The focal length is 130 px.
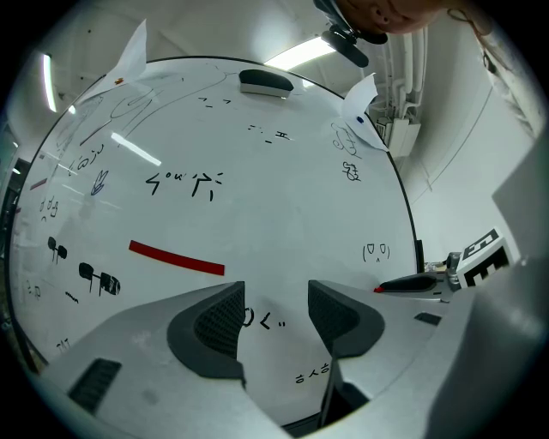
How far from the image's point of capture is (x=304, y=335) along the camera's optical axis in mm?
123

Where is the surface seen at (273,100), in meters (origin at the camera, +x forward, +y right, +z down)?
(0.215, -0.006, -0.248)

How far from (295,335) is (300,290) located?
57 millimetres

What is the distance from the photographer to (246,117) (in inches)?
7.02

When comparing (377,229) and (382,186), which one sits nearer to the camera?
(377,229)

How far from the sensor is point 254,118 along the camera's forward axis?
0.183 meters

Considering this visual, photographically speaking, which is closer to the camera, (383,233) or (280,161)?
(280,161)

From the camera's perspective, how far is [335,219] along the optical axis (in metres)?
0.179

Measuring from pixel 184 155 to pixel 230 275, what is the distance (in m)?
0.152

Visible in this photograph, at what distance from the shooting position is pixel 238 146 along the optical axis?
159mm

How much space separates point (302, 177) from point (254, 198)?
0.257ft

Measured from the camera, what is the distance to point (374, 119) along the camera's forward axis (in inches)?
58.32

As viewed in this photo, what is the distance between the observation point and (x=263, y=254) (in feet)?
0.443

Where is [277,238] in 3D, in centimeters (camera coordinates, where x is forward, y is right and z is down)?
(14.4, 0.2, 2.2)

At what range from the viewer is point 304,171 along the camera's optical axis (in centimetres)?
18.4

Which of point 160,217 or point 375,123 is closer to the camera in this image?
point 160,217

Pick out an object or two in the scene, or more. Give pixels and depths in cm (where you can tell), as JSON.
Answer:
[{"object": "red bar", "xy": [176, 258], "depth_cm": 10.5}, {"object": "eraser", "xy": [267, 83]}]

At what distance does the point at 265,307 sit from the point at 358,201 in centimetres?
22.0
